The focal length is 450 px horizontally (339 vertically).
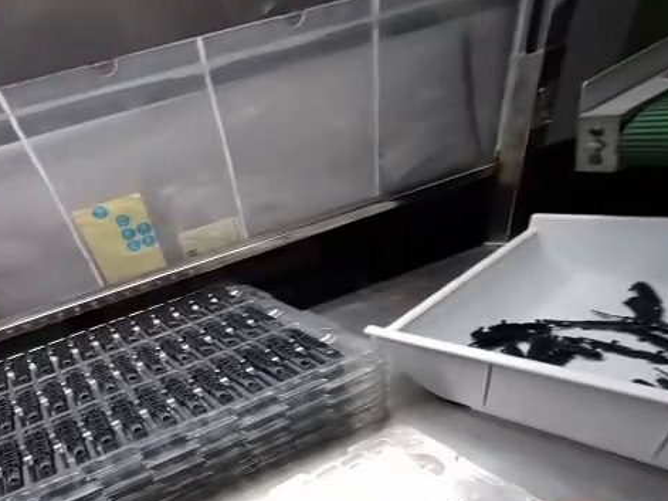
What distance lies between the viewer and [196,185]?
0.56 meters

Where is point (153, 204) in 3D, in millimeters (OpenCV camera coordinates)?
(-212, -82, 542)

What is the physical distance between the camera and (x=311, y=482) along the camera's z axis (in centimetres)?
39.8

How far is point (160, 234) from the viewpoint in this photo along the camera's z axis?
56.1 cm

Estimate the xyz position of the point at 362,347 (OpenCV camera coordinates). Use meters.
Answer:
(0.029, 0.123, 0.460)

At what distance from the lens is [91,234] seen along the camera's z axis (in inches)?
20.03

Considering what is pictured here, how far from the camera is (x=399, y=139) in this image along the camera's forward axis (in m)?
0.74

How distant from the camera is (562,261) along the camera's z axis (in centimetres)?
77.3

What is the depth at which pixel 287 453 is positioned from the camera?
17.23 inches

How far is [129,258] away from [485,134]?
58.3 centimetres

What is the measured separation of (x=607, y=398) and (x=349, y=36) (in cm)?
56.7

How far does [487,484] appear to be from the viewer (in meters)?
0.41

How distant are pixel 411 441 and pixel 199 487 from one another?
223 millimetres

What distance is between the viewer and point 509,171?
34.36 inches

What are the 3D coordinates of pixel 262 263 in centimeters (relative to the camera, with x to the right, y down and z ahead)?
(-24.5, 4.6, 165.4)
